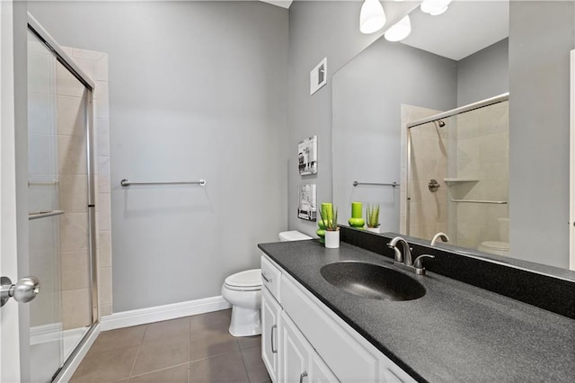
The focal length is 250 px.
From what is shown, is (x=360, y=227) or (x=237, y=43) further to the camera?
(x=237, y=43)

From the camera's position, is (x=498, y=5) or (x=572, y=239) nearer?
(x=572, y=239)

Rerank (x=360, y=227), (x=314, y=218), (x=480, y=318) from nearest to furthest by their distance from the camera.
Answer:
(x=480, y=318), (x=360, y=227), (x=314, y=218)

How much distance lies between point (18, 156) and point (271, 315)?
1165 mm

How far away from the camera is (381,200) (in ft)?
4.58

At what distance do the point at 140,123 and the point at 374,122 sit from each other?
1.80 metres

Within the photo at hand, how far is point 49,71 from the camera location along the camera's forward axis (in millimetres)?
1521

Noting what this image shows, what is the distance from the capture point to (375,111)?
4.62ft

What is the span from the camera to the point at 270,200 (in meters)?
2.49

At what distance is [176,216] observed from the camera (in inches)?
86.0

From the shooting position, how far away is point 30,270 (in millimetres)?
1319

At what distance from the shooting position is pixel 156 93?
2.11 m

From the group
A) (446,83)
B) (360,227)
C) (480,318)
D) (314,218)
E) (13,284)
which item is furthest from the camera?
(314,218)

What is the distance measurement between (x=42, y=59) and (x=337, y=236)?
1951mm

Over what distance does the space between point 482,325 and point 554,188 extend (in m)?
0.42

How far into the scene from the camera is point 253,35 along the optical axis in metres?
2.41

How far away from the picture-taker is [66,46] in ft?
6.28

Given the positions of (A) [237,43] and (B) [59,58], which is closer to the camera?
(B) [59,58]

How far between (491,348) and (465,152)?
637mm

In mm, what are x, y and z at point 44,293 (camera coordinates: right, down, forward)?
(-1359, 570, 1424)

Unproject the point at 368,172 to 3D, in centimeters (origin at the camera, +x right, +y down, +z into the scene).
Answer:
(47, -11, 147)

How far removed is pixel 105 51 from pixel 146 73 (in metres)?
0.31

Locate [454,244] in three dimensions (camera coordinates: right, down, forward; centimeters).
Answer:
(65, 21, 99)
